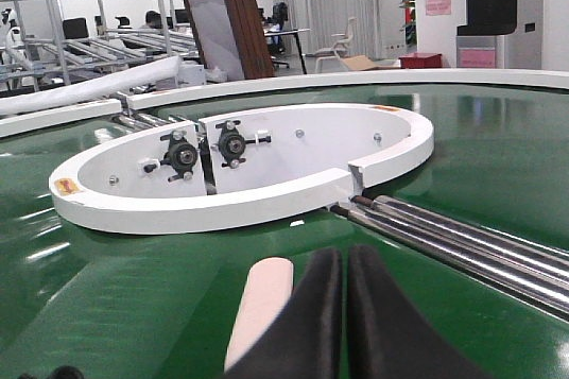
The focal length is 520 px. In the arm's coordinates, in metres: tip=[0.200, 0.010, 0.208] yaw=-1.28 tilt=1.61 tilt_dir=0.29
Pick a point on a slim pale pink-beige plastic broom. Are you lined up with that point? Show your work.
Slim pale pink-beige plastic broom: at (259, 313)
Going straight down, the gripper lands at: (341, 282)
Gap right in the picture ≈ -0.066 m
Gap up in the picture ≈ 0.209 m (measured parallel to the ground, though from here the point appears below the landing spot)
Picture right, in the arm's axes = (cos(yaw), sin(yaw)) = (cos(-1.28), sin(-1.28)) = (0.287, -0.958)
Picture up, in the arm's axes = (-sin(yaw), cos(yaw)) = (0.958, 0.287)
Move = gap right × picture right + gap up × picture up = -0.066 × (0.287, -0.958) + 0.209 × (0.958, 0.287) = (0.181, 0.123) m
New position = tip + move = (0.200, 0.010) + (0.181, 0.123) = (0.381, 0.133) m
Distance to move = √(0.181² + 0.123²) = 0.219 m
Lined up (within 0.02 m)? 0.219 ≥ 0.02, so no
